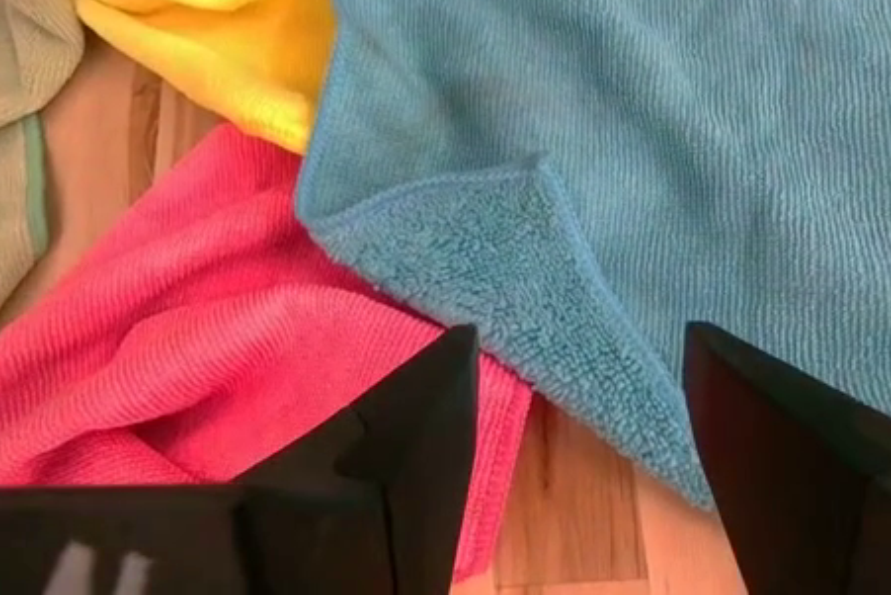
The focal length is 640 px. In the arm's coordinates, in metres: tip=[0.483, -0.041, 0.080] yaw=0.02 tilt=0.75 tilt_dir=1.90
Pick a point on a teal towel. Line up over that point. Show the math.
Teal towel: at (812, 119)
Where the gripper would land: (634, 394)
Error right in the image ≈ 0.056 m
Error up in the image ≈ 0.081 m
Image right, in the arm's axes = (cos(yaw), sin(yaw)) = (cos(0.02), sin(0.02)) = (1.000, 0.020)
Image up, in the arm's axes = (-sin(yaw), cos(yaw)) = (-0.020, 1.000)
Move = error right * image right + error up * image up = 0.056 * (1.000, 0.020) + 0.081 * (-0.020, 1.000) = (0.054, 0.082) m
New position = tip + move = (0.483, -0.041) + (0.054, 0.082) = (0.537, 0.041) m
Length of the move = sqrt(0.054^2 + 0.082^2) = 0.098 m
Lined up to begin with (within 0.02 m)? 0.098 >= 0.02, so no
